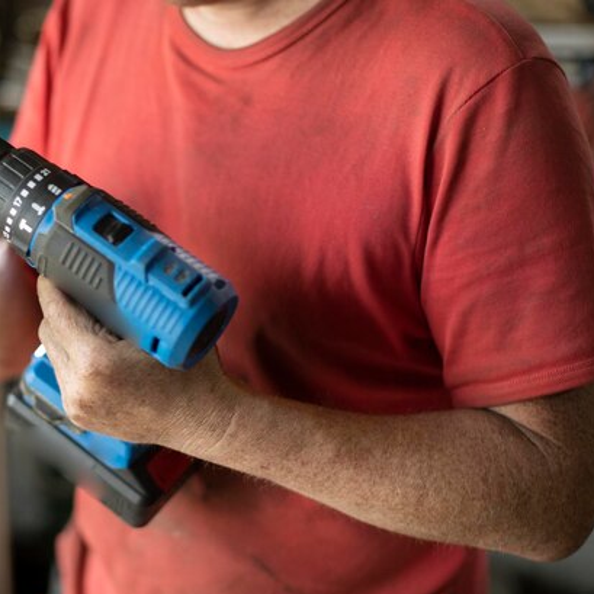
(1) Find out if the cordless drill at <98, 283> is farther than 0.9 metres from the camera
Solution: No
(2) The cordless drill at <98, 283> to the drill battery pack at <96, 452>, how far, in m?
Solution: About 0.152 metres.
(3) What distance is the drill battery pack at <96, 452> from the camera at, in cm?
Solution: Somewhere near 80.6 centimetres.
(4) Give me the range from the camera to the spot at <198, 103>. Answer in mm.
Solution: Depth: 819 millimetres.
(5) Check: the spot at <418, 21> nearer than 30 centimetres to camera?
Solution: No
